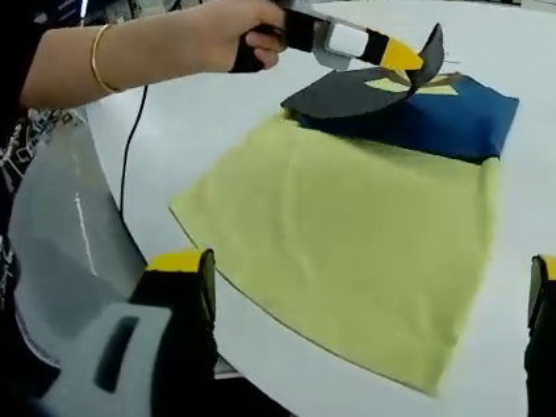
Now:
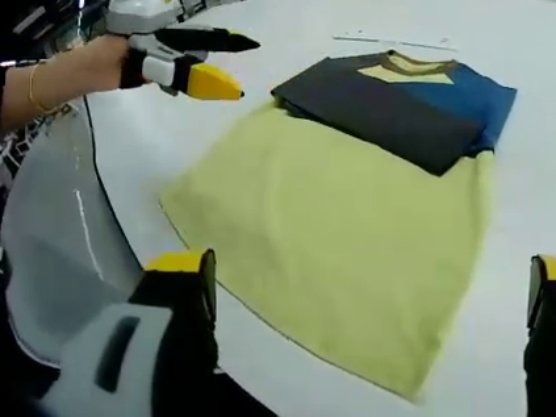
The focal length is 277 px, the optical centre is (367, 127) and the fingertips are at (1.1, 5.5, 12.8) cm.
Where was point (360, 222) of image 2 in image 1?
[373, 226]
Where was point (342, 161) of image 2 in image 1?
[354, 168]
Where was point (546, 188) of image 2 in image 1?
[549, 192]
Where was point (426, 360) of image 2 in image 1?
[442, 356]
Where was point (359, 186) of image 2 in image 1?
[371, 191]
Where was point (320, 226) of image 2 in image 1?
[334, 230]
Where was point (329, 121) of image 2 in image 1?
[339, 131]
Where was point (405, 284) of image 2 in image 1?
[418, 284]
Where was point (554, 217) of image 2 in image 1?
out of view
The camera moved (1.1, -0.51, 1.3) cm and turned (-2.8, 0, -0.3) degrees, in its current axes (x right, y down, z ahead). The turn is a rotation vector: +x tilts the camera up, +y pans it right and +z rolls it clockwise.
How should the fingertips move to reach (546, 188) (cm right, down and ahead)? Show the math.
Same point in image 1: (549, 192)
Lens distortion: too large to triangulate
Depth by eye ~ 22.9 cm
Right of the camera ~ 17.7 cm
Down from the camera ~ 6.1 cm
From the fingertips = (right, down, depth) - fingertips = (17.7, 6.1, 22.9) - (1.1, 5.5, 12.8) = (16.6, 0.6, 10.1) cm
Between the fingers? no
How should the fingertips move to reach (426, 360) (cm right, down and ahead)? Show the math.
Same point in image 1: (442, 356)
Lens distortion: too large to triangulate
Depth by eye ~ 13.4 cm
Right of the camera ~ 4.0 cm
Down from the camera ~ 15.7 cm
From the fingertips = (right, down, depth) - fingertips = (4.0, 15.7, 13.4) - (1.1, 5.5, 12.8) = (2.9, 10.2, 0.6) cm
Between the fingers? no
